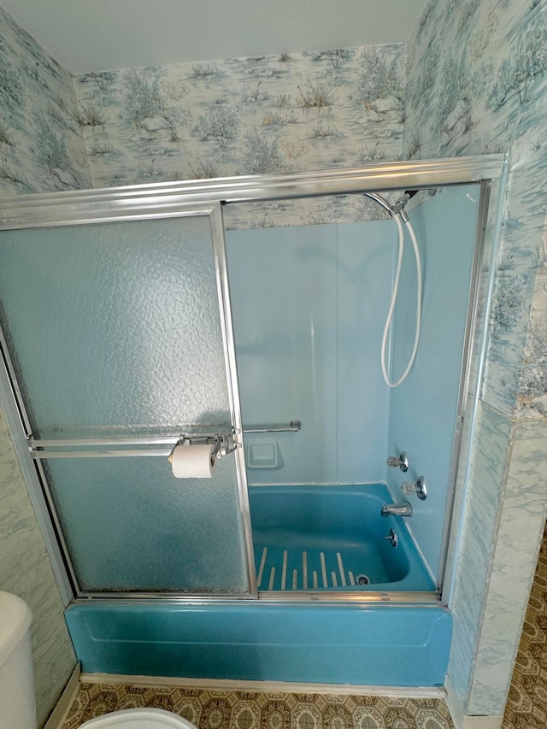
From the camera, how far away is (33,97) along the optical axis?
3.77 feet

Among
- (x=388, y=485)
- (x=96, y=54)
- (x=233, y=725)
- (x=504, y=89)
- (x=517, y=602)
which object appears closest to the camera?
(x=504, y=89)

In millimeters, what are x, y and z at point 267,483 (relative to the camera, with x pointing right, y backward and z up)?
(-36, -1899, -769)

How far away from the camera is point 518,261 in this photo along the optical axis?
0.71 meters

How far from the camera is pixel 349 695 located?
1087mm

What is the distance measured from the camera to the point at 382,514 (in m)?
1.43

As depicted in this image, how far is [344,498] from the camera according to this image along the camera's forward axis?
1.78 metres

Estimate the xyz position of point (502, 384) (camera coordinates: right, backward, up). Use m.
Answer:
(0.60, -0.77, -0.05)

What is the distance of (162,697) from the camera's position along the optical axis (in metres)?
1.11

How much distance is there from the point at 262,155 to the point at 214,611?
1.98m

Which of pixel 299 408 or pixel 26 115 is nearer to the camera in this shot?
pixel 26 115

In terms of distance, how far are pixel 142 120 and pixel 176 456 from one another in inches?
62.6

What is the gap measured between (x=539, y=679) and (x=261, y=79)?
2.72 meters

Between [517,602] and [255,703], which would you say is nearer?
[517,602]

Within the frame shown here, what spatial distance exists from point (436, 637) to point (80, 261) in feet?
5.66

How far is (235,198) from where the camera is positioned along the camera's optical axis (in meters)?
0.80

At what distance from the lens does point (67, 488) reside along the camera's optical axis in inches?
42.4

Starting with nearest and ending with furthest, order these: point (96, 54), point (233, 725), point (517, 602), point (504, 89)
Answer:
point (504, 89), point (517, 602), point (233, 725), point (96, 54)

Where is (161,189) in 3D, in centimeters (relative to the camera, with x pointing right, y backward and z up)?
(-30, -79, 47)

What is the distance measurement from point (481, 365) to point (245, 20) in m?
1.54

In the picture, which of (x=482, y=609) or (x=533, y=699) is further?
(x=533, y=699)

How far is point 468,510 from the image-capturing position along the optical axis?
929 millimetres

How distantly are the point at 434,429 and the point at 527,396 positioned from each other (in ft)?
1.43
